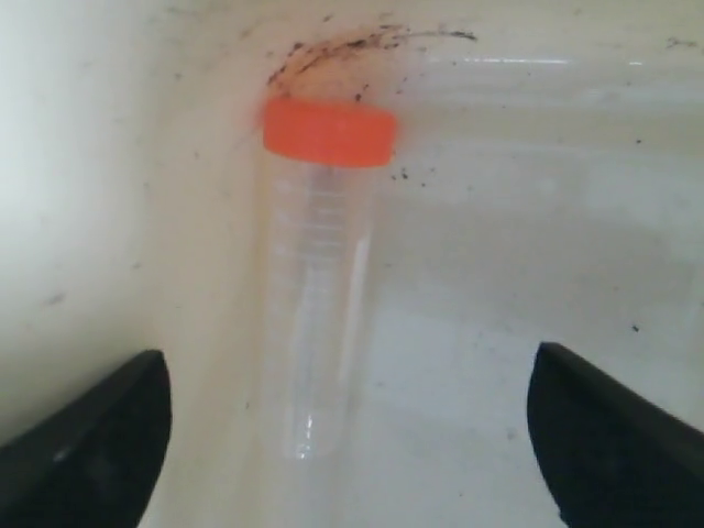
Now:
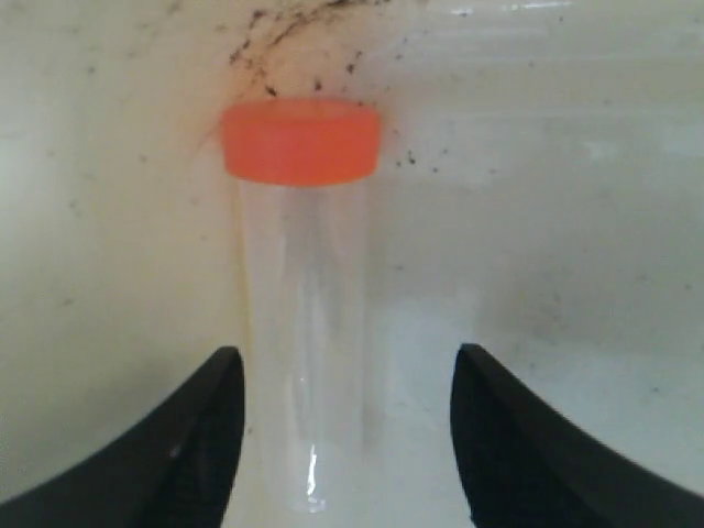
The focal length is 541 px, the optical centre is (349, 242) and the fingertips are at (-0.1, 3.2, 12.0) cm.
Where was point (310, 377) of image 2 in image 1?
[311, 340]
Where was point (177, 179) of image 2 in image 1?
[218, 169]
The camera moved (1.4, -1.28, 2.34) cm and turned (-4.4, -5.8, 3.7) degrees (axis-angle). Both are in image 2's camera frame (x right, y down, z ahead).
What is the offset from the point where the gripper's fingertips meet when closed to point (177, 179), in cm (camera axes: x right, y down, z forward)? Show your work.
In image 1: (218, 169)
Lens distortion: small
With the camera's turn undone = (218, 169) rotated by (4.4, 5.8, -3.7) degrees = (268, 135)
Parallax in x = 268 - 177 = 91 px
Pixels from centre = 268 - 349 = -81 px
Depth = (focal length × move right - pixels from centre × move ahead) / parallax = (541 × 1.4 - (-81) × 2.34) / 91 = (757.4 - (-189.54)) / 91 = 946.94 / 91 = 10.4 cm
Right of the camera = (x - centre x) × depth / focal length = (177 - 349) × 10.4 / 541 = -3.3 cm
Down from the camera = (y - centre y) × depth / focal length = (179 - 242) × 10.4 / 541 = -1.2 cm
Offset = (right, down, depth) - fingertips = (-3.3, -1.2, 10.4) - (-0.1, 3.2, 12.0) = (-3.2, -4.4, -1.6) cm
Between the fingers? no
